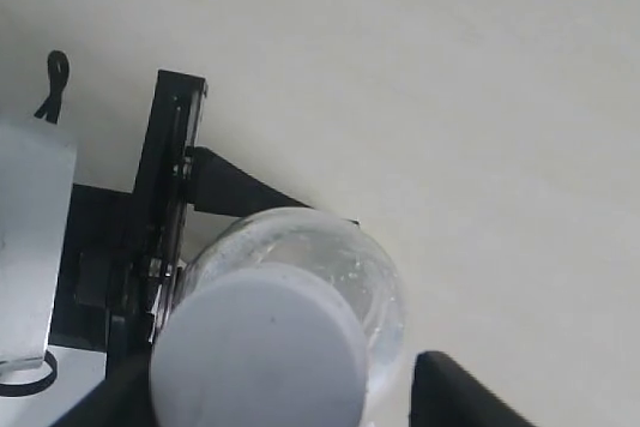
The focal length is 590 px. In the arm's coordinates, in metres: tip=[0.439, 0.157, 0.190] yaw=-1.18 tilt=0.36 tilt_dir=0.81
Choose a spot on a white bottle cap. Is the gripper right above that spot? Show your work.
White bottle cap: at (263, 382)
Going straight down, the gripper lands at: (291, 397)
Offset right in the picture ≈ -0.003 m
Offset up in the picture ≈ 0.008 m
Picture right, in the arm's axes = (cos(yaw), sin(yaw)) = (cos(-1.18), sin(-1.18)) = (0.381, -0.925)
Picture up, in the arm's axes = (-sin(yaw), cos(yaw)) = (0.925, 0.381)
Move = offset right × picture right + offset up × picture up = -0.003 × (0.381, -0.925) + 0.008 × (0.925, 0.381) = (0.006, 0.006) m
Target = tip + move = (0.439, 0.157) + (0.006, 0.006) = (0.445, 0.163) m
Distance to move = √(0.006² + 0.006²) = 0.008 m
Lined up (within 0.02 m)? 0.008 < 0.02, so yes
